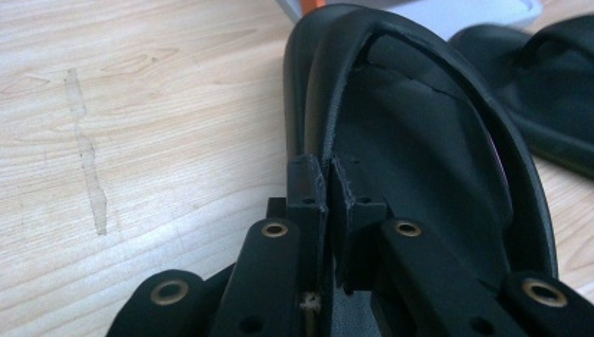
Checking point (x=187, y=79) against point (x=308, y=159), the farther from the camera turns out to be point (x=187, y=79).
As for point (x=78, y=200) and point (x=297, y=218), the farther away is point (x=78, y=200).
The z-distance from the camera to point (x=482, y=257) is 18.2 centimetres.
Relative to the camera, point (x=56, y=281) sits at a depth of 16.8 centimetres.
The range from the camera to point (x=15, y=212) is 18.6 centimetres.
